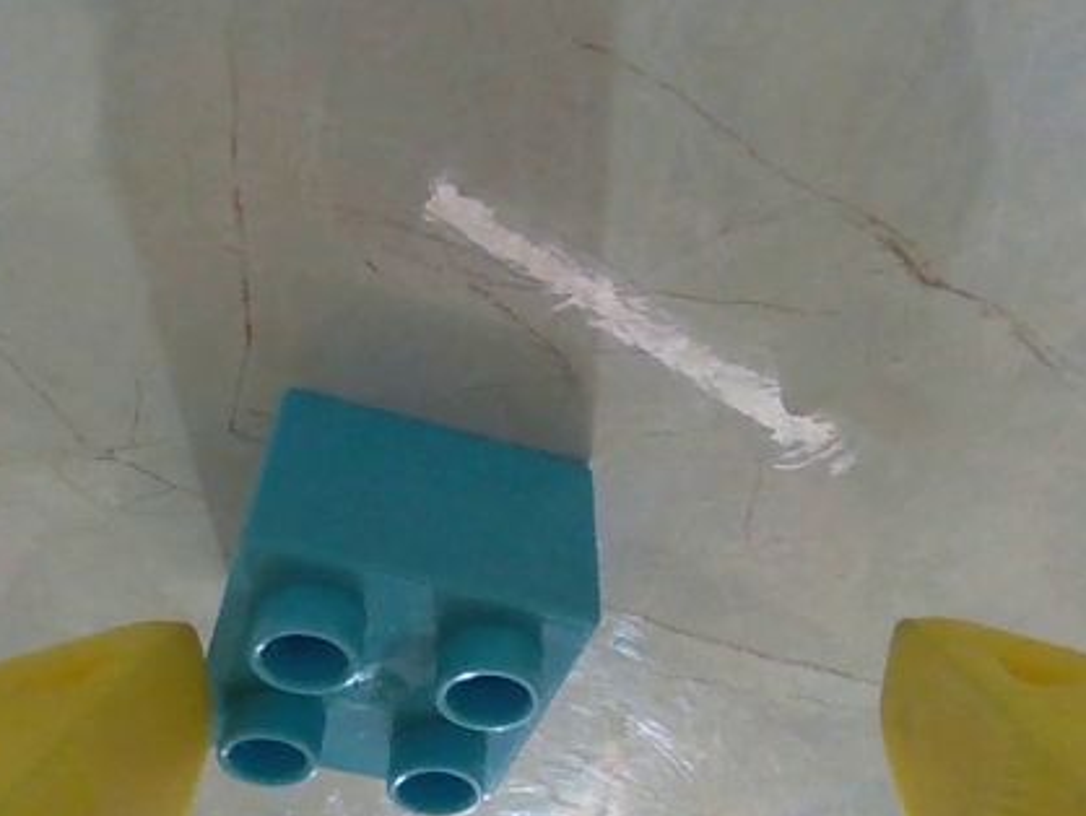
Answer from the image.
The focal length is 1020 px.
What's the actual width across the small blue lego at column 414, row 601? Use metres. 0.031 metres, roughly.
